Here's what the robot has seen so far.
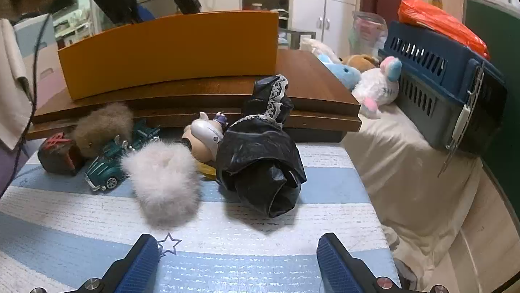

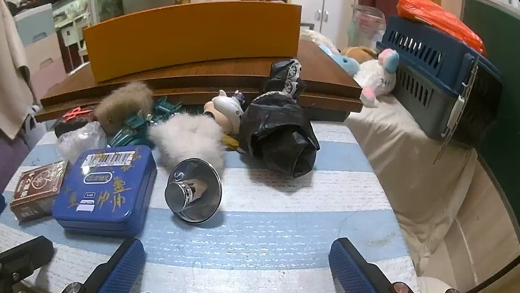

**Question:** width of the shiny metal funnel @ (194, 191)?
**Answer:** Approx. 3.1 centimetres.

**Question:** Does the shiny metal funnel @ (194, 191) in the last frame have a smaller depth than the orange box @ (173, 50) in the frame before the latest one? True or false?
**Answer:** True.

